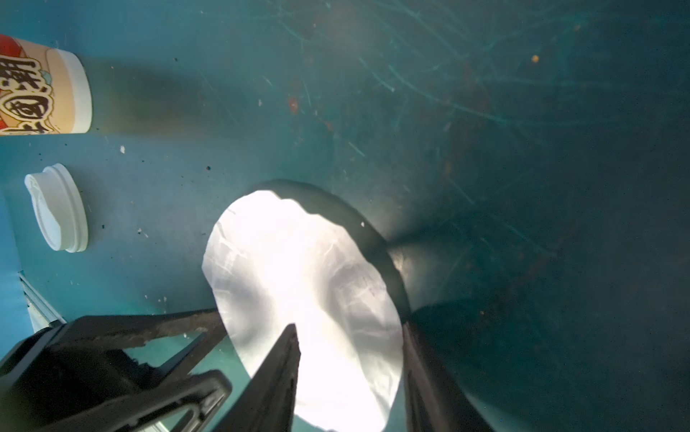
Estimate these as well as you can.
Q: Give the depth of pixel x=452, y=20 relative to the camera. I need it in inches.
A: Its depth is about 2.8 inches.
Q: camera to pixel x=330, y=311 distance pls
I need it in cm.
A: Somewhere near 10.8 centimeters.
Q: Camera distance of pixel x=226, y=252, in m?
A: Roughly 0.137 meters.
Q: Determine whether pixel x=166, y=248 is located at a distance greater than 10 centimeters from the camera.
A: yes
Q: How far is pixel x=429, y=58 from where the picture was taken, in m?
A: It's 0.077 meters away.
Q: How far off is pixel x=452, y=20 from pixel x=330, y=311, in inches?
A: Estimated: 4.3 inches.
